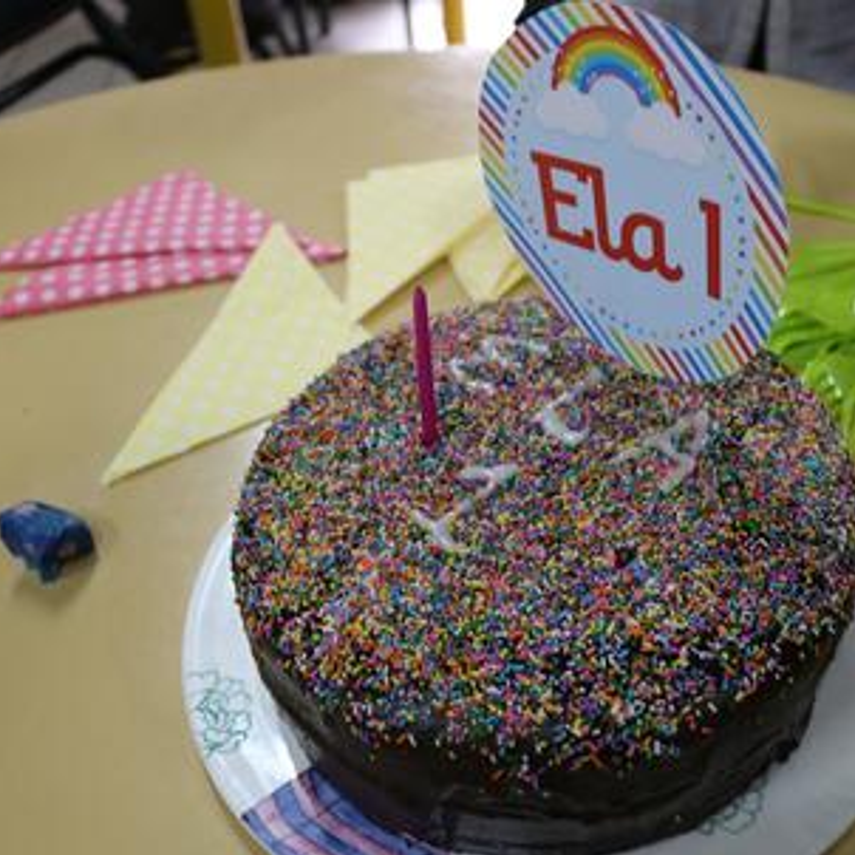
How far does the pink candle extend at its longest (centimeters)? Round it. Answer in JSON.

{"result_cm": 6}

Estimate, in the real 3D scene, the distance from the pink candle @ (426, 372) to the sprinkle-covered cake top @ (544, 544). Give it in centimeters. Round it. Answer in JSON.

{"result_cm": 9}

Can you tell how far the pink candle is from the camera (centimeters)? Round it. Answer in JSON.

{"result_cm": 73}

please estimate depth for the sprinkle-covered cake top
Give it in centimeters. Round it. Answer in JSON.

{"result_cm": 70}

